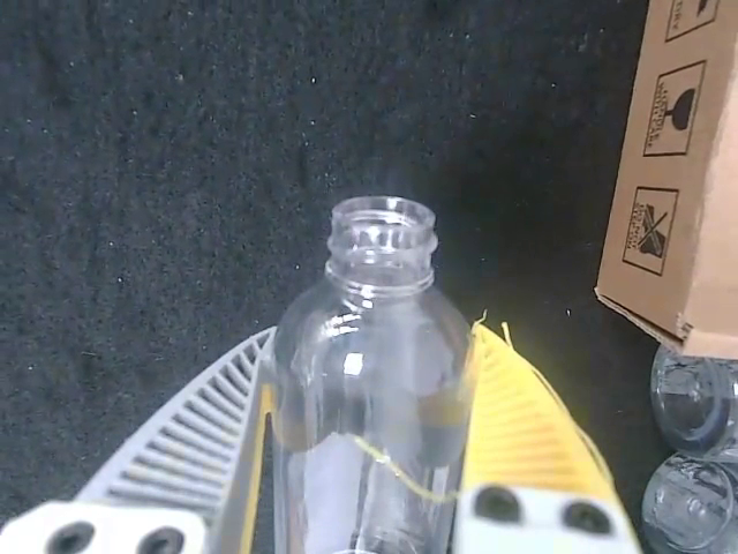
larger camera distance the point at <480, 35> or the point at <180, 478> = the point at <480, 35>
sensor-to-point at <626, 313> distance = 15.7 centimetres
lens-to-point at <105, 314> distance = 17.9 centimetres
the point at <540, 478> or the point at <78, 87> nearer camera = the point at <540, 478>
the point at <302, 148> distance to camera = 16.7 centimetres
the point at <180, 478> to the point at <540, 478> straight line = 5.7 centimetres
